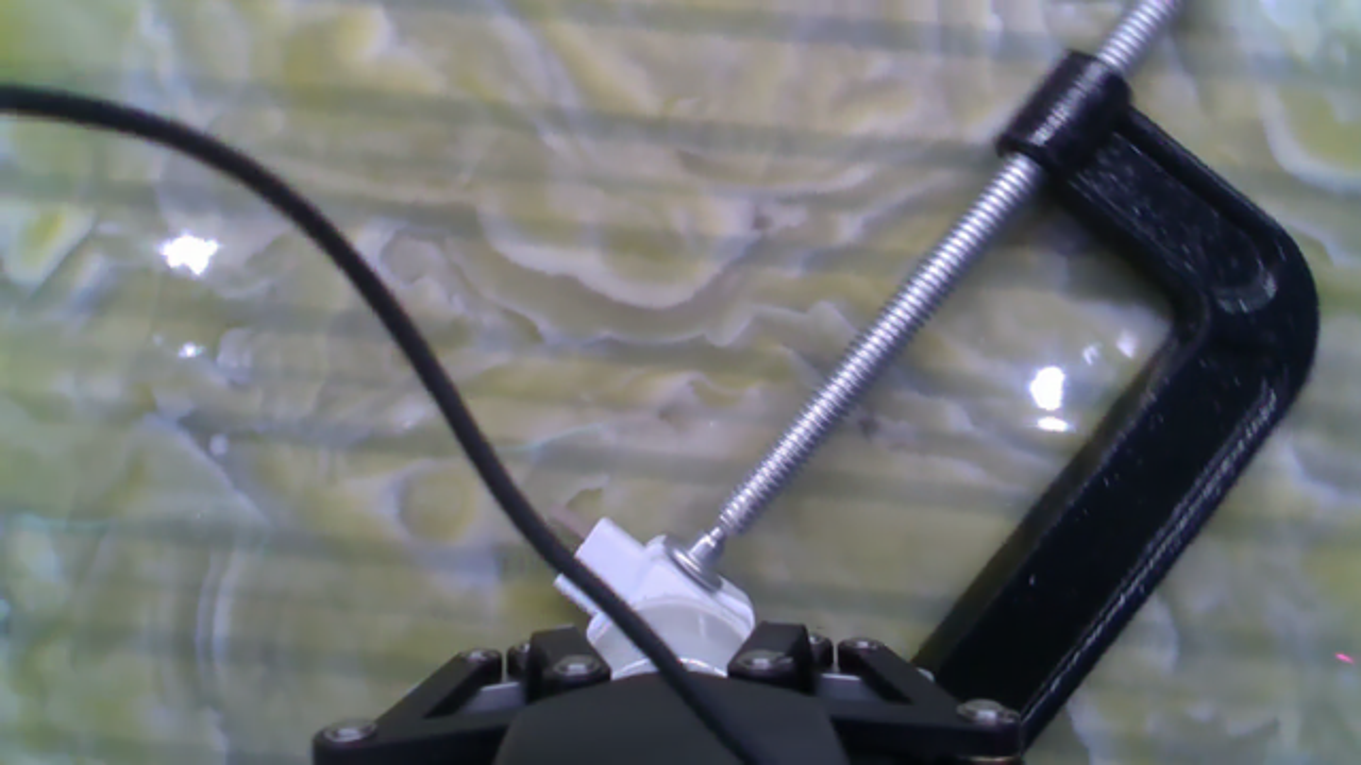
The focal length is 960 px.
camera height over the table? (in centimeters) 33.7
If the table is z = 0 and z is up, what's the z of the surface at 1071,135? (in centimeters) 2.6
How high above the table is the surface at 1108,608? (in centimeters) 1.6
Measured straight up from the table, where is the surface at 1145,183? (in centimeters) 1.6
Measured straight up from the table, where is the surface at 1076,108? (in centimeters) 2.7
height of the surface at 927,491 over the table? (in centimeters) 0.0
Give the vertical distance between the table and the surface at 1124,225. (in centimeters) 1.6
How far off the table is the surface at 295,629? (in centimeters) 0.0
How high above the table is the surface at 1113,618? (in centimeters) 1.6
